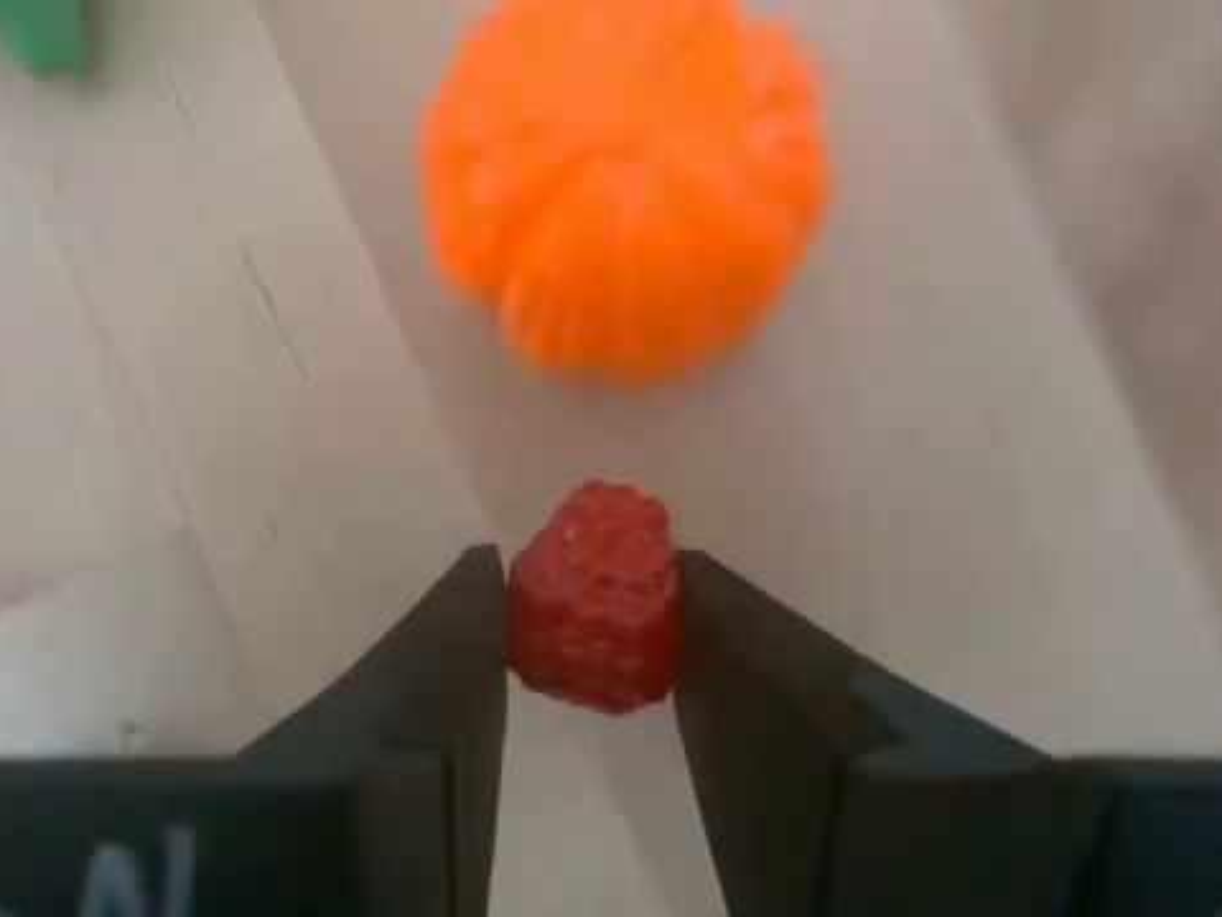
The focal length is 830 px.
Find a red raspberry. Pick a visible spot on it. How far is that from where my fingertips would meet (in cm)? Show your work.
Where the fingertips would meet: at (599, 590), depth ≈ 10.9 cm
Red raspberry: at (591, 627), depth ≈ 9.4 cm
Forward = object depth - fingertip depth = 9.4 - 10.9 = -1.5 cm
Right of the fingertips ≈ -0.2 cm
Down from the fingertips ≈ 0.2 cm
Distance = √(forward² + right² + down²) = √((-1.5)² + (-0.2)² + 0.2²) = 1.5 cm
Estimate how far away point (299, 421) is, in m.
0.134
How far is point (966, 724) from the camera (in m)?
0.062
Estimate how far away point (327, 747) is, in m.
0.058
